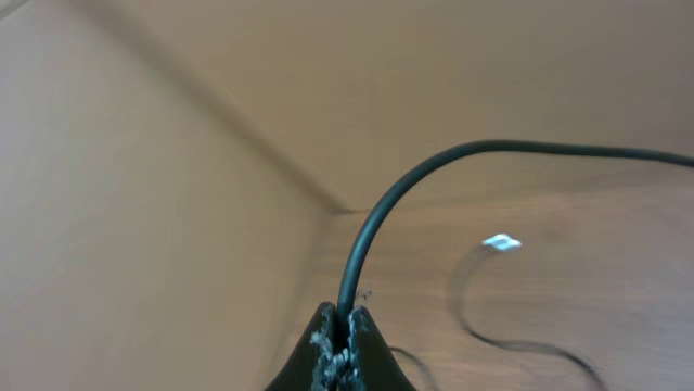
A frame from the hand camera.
The image puts the spot at (344,89) at a depth of 502mm.
The range from the camera to the spot at (111,210) is 525mm.
Of the spot at (177,251) and the spot at (351,221), the lower depth value goes to the spot at (177,251).
Measured from the camera, the spot at (215,284) is 633mm away.
The distance separating the spot at (344,89) and the spot at (133,326) is roughly 476mm.
